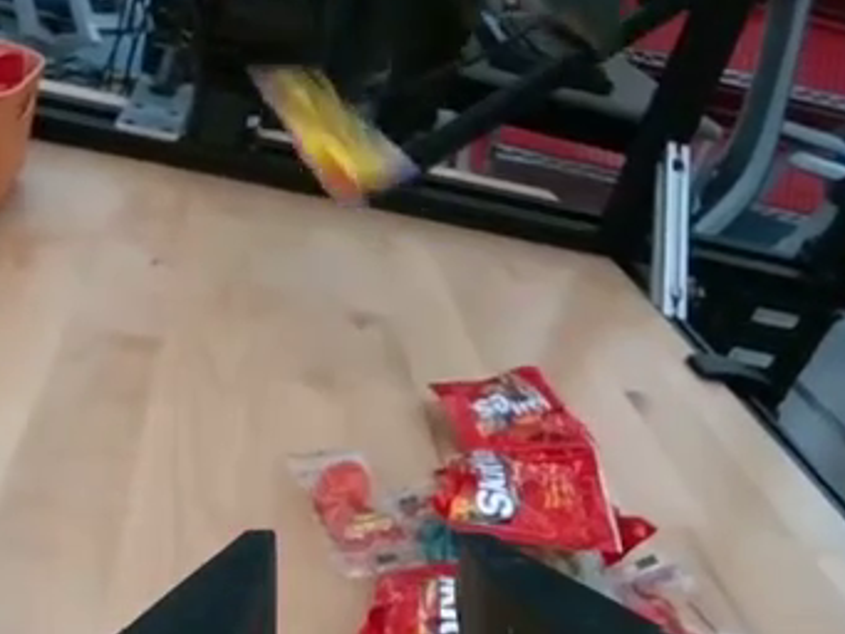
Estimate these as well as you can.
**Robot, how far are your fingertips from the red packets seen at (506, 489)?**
Around 8.8 inches, I'd say.

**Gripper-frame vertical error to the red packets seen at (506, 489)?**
Move 3.1 inches down.

